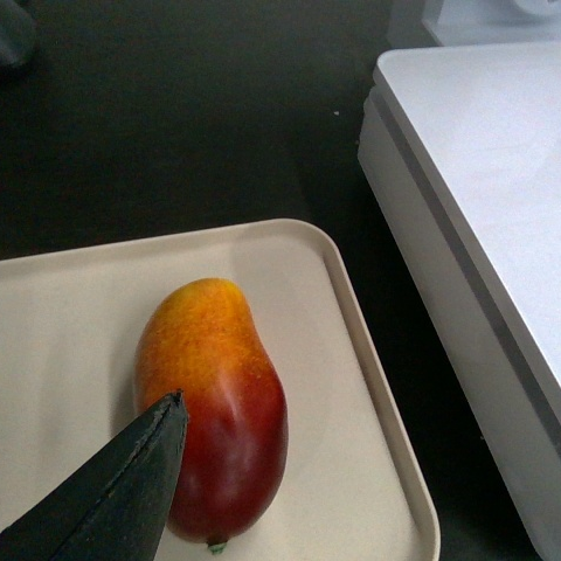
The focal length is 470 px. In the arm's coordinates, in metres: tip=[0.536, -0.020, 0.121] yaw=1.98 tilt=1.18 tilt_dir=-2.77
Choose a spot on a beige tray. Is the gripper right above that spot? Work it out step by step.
Beige tray: pixel (43, 327)
Where the gripper would land: (327, 524)
Offset right in the image ≈ -0.153 m
Offset up in the image ≈ 0.096 m
Image right, in the arm's axes = (cos(yaw), sin(yaw)) = (cos(1.98), sin(1.98)) = (-0.398, 0.917)
Image up, in the arm's axes = (-sin(yaw), cos(yaw)) = (-0.917, -0.398)
Move = offset right × image right + offset up × image up = -0.153 × (-0.398, 0.917) + 0.096 × (-0.917, -0.398) = (-0.027, -0.179) m
New position = tip + move = (0.536, -0.020) + (-0.027, -0.179) = (0.509, -0.199) m
Length of the move = √((-0.027)² + (-0.179)²) = 0.181 m
Lined up (within 0.02 m)? 0.181 ≥ 0.02, so no
